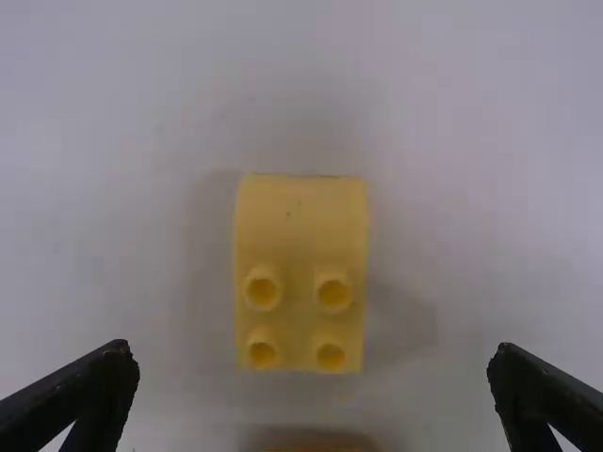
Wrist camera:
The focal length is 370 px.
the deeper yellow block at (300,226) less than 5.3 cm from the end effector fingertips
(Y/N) Y
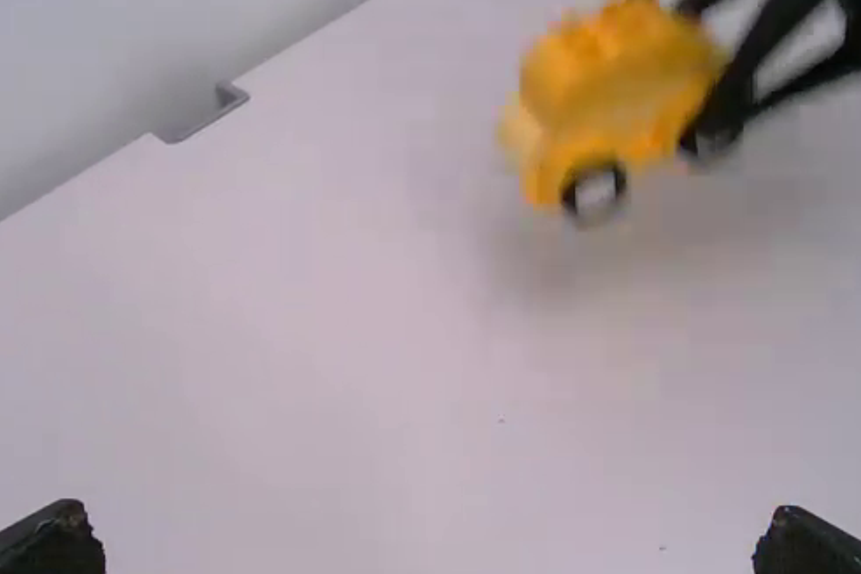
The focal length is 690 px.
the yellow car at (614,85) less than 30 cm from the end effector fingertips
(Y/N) Y
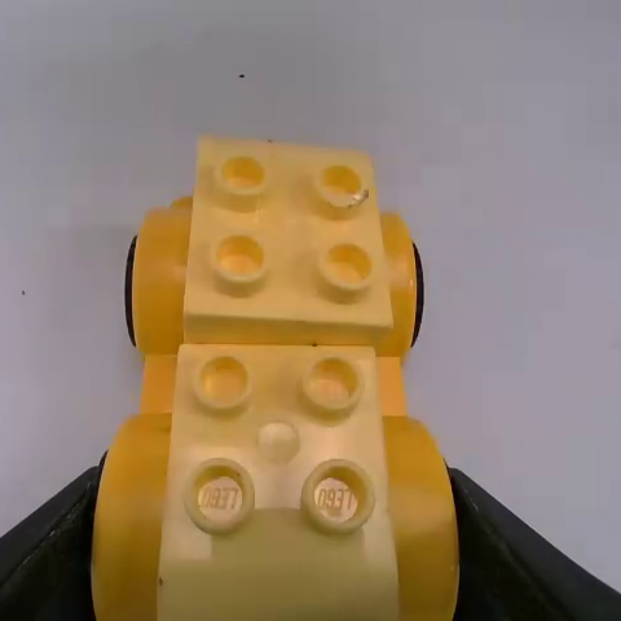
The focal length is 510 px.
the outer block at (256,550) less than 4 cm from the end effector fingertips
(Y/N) Y
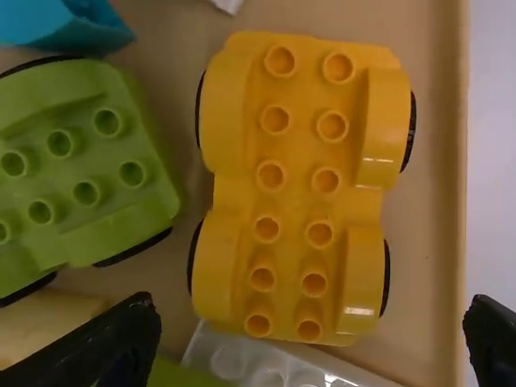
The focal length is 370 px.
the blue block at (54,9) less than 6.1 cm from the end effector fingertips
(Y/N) N
